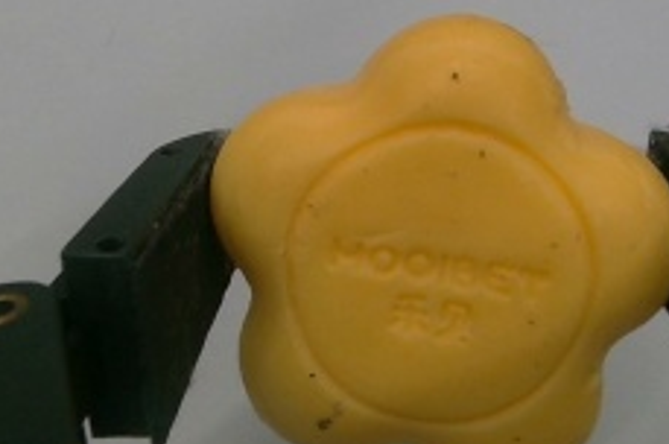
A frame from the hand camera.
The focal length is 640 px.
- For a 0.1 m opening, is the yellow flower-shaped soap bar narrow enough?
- yes
